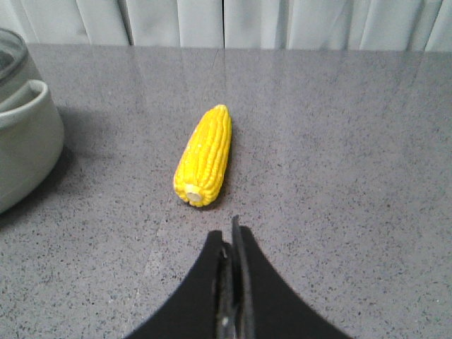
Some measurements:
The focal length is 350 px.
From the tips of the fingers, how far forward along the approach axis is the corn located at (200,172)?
23.2 centimetres
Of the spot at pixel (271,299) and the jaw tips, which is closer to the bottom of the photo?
the spot at pixel (271,299)
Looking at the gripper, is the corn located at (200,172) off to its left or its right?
left
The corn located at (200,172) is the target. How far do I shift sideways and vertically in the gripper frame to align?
2.9 centimetres to the left, 6.5 centimetres down
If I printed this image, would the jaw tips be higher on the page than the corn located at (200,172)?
no
